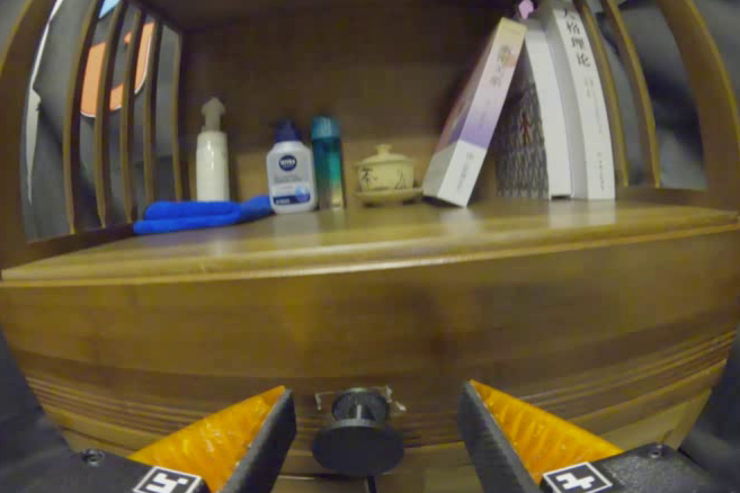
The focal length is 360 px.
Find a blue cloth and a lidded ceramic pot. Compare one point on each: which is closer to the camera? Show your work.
Blue cloth: at (197, 214), depth ≈ 37.8 cm
Lidded ceramic pot: at (385, 171), depth ≈ 43.6 cm
Compare the depths: 37.8 < 43.6
Answer: blue cloth
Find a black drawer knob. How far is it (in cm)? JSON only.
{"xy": [358, 433], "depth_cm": 12.6}
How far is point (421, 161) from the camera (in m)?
0.515
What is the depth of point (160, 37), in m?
0.372
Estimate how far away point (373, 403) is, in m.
0.156
